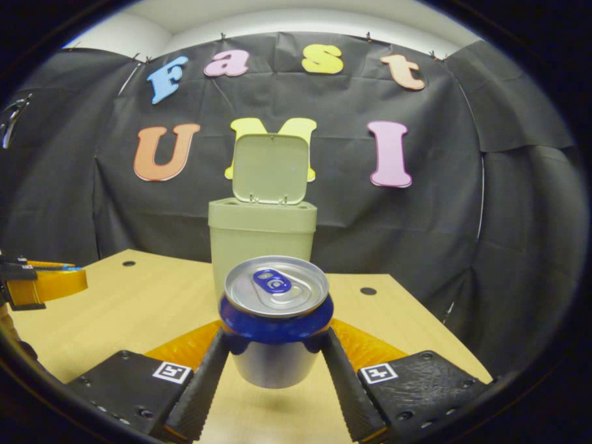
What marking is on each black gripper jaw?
Each jaw has a small square black-and-white marker on it.
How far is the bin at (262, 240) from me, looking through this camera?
34.9 cm
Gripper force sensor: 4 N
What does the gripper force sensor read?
The gripper force sensor reads 4 N.
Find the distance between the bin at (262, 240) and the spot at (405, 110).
81.7 cm
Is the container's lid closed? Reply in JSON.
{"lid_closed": false}
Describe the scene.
A gripper with black and orange fingers holds a blue and silver drink can above a light wooden table. Behind it stands a pale green container with its lid open. Colourful letters spelling "Fast UMI" hang on a black curtain at the back.
